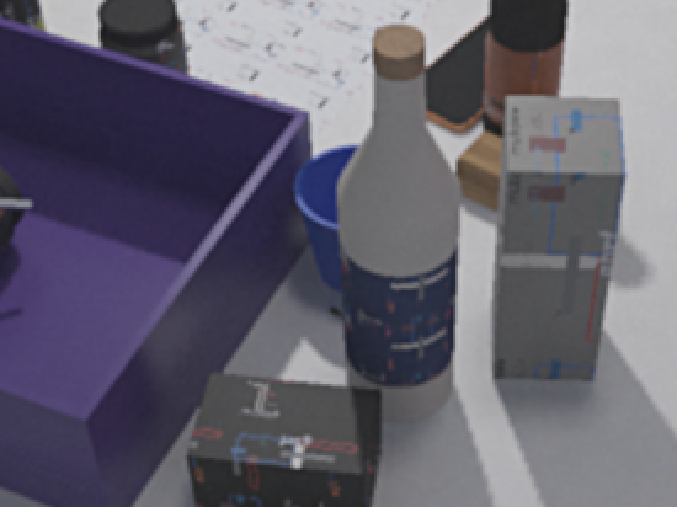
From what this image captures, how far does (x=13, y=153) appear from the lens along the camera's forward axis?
4.022 feet

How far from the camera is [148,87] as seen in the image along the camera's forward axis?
3.685 feet

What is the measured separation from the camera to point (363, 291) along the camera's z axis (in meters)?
0.943

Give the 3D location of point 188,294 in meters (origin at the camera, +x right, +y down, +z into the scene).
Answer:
(-0.096, 0.027, 0.973)

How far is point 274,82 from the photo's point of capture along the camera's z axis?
128.3 centimetres

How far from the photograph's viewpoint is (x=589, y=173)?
90.6 cm

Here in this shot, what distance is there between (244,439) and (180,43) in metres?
0.346

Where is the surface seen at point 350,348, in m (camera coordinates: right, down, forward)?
(0.009, 0.063, 1.000)

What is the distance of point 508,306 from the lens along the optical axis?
99.7 cm

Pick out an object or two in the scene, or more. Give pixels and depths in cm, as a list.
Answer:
- box (286, 451): 93.6 cm
- bottle (400, 242): 89.9 cm
- cube (481, 171): 114.8 cm

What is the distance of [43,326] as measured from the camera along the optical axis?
1.098m

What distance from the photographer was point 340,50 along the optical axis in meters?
1.310
